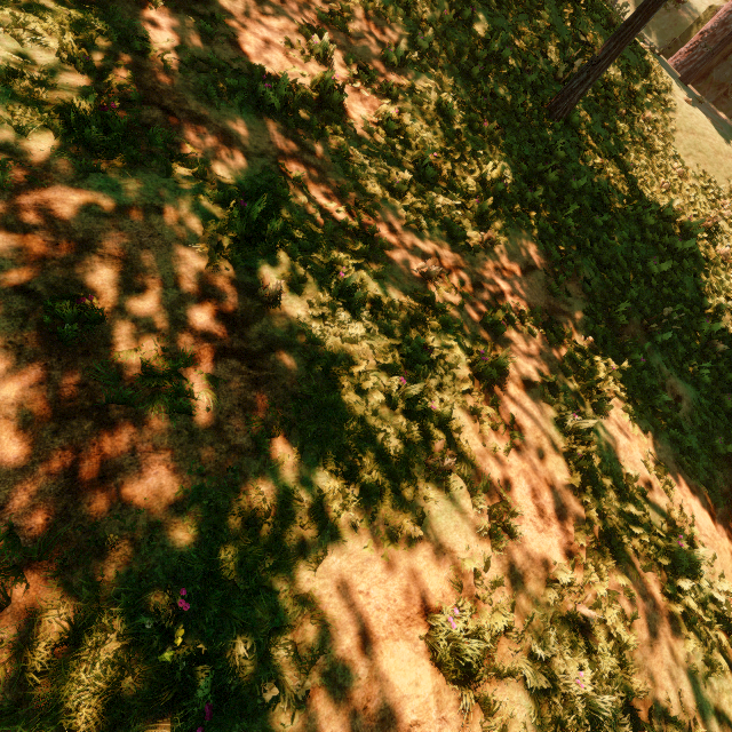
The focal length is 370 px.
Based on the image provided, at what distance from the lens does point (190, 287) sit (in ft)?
14.0

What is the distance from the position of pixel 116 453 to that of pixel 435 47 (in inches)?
459

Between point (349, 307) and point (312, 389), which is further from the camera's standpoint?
point (349, 307)

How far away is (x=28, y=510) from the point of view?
9.29 ft

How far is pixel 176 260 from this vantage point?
14.3ft

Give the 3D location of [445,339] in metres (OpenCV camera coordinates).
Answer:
(1.26, -0.43, 5.81)

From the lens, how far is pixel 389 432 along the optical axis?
4.53 meters

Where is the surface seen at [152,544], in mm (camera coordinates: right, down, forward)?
(-1736, 1457, 2979)

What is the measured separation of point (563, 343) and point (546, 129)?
699cm

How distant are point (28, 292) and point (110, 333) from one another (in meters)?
0.80

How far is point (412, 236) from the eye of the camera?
6758mm

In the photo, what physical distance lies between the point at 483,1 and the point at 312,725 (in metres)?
16.1

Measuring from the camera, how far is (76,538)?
2879mm

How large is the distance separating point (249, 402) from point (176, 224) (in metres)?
2.50

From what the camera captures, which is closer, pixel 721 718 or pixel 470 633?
pixel 470 633

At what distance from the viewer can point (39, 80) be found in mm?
4621

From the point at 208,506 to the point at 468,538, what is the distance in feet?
9.68

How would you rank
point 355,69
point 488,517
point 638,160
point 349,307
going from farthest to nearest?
point 638,160 → point 355,69 → point 349,307 → point 488,517

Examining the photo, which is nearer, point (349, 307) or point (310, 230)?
point (349, 307)

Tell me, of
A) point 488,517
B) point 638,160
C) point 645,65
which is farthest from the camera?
point 645,65

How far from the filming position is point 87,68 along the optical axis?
505 cm

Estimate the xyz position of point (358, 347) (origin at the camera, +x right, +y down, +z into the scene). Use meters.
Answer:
(-0.10, -0.26, 4.96)

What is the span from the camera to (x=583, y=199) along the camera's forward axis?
32.0 feet
